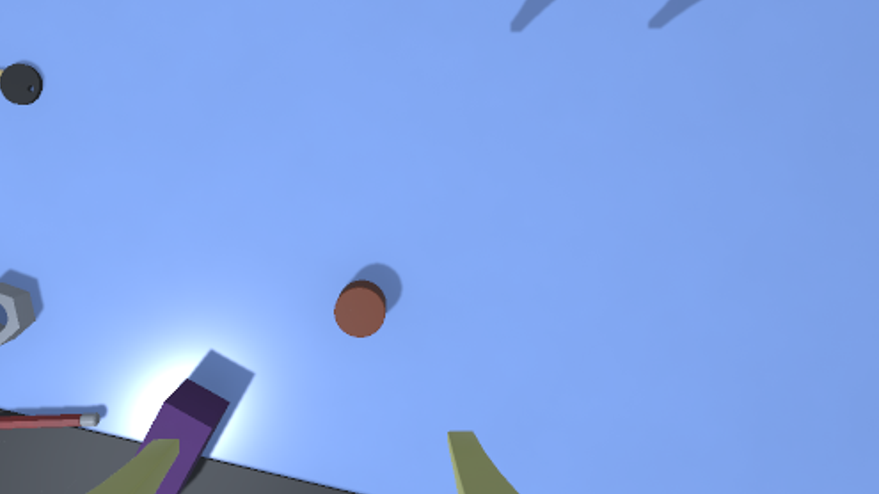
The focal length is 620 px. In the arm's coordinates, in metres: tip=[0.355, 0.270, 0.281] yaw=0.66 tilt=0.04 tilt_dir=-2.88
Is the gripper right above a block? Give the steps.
Block: at (192, 429)
Spot straight below the gripper: (369, 263)
Error right in the picture ≈ -0.101 m
Error up in the picture ≈ -0.085 m
Picture right, in the arm's axes = (cos(yaw), sin(yaw)) = (cos(0.66), sin(0.66)) = (0.790, 0.613)
Picture up, in the arm's axes = (-sin(yaw), cos(yaw)) = (-0.613, 0.790)
Move = error right * picture right + error up * picture up = -0.101 * (0.790, 0.613) + (-0.085) * (-0.613, 0.790) = (-0.028, -0.129) m
Goal = tip + move = (0.355, 0.270) + (-0.028, -0.129) = (0.327, 0.141) m
Distance to move = sqrt((-0.028)^2 + (-0.129)^2) = 0.132 m
Lined up (within 0.02 m)? 0.132 >= 0.02, so no
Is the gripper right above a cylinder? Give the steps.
Cylinder: at (361, 308)
Spot straight below the gripper: (369, 263)
Error right in the picture ≈ -0.004 m
Error up in the picture ≈ -0.022 m
Picture right, in the arm's axes = (cos(yaw), sin(yaw)) = (cos(0.66), sin(0.66)) = (0.790, 0.613)
Picture up, in the arm's axes = (-sin(yaw), cos(yaw)) = (-0.613, 0.790)
Move = error right * picture right + error up * picture up = -0.004 * (0.790, 0.613) + (-0.022) * (-0.613, 0.790) = (0.010, -0.020) m
Goal = tip + move = (0.355, 0.270) + (0.010, -0.020) = (0.365, 0.250) m
Distance to move = sqrt(0.010^2 + (-0.020)^2) = 0.022 m
Lined up (within 0.02 m)? 0.022 >= 0.02, so no
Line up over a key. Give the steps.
Key: at (13, 80)
Spot straight below the gripper: (369, 263)
Error right in the picture ≈ -0.212 m
Error up in the picture ≈ 0.119 m
Picture right, in the arm's axes = (cos(yaw), sin(yaw)) = (cos(0.66), sin(0.66)) = (0.790, 0.613)
Picture up, in the arm's axes = (-sin(yaw), cos(yaw)) = (-0.613, 0.790)
Move = error right * picture right + error up * picture up = -0.212 * (0.790, 0.613) + 0.119 * (-0.613, 0.790) = (-0.240, -0.036) m
Goal = tip + move = (0.355, 0.270) + (-0.240, -0.036) = (0.115, 0.234) m
Distance to move = sqrt((-0.240)^2 + (-0.036)^2) = 0.243 m
Lined up to begin with (within 0.02 m)? 0.243 >= 0.02, so no
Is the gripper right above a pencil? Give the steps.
Pencil: at (25, 422)
Spot straight below the gripper: (369, 263)
Error right in the picture ≈ -0.219 m
Error up in the picture ≈ -0.092 m
Picture right, in the arm's axes = (cos(yaw), sin(yaw)) = (cos(0.66), sin(0.66)) = (0.790, 0.613)
Picture up, in the arm's axes = (-sin(yaw), cos(yaw)) = (-0.613, 0.790)
Move = error right * picture right + error up * picture up = -0.219 * (0.790, 0.613) + (-0.092) * (-0.613, 0.790) = (-0.117, -0.207) m
Goal = tip + move = (0.355, 0.270) + (-0.117, -0.207) = (0.238, 0.063) m
Distance to move = sqrt((-0.117)^2 + (-0.207)^2) = 0.238 m
Lined up (within 0.02 m)? 0.238 >= 0.02, so no
